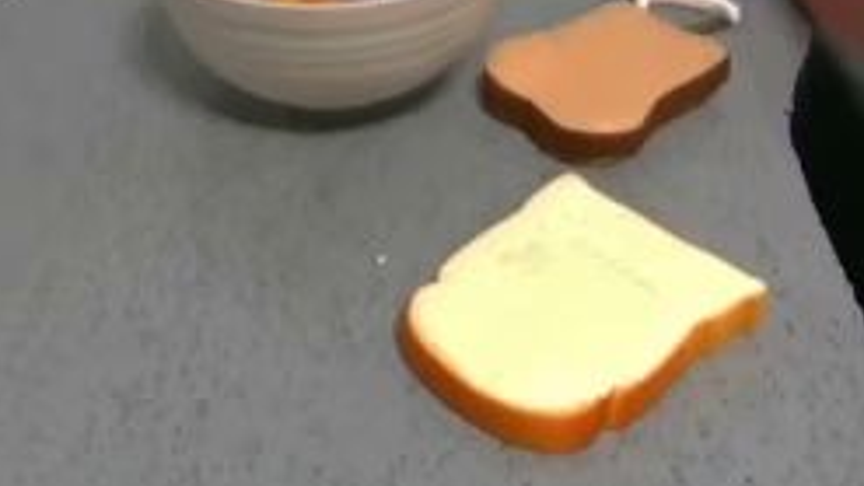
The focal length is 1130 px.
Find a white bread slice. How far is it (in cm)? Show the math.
Position in the image: (575, 305)
Opposite edges: (507, 222), (650, 408)
Size in pixels = √((650 - 507)² + (408 - 222)²) = 235 px
Actual size ≈ 10.3 cm
Distance = focal length · actual size / size in pixels = 1130 · 10.3 / 235 = 49.5 cm
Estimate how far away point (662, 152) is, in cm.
57.9
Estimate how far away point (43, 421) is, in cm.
45.7
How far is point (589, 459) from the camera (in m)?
0.43
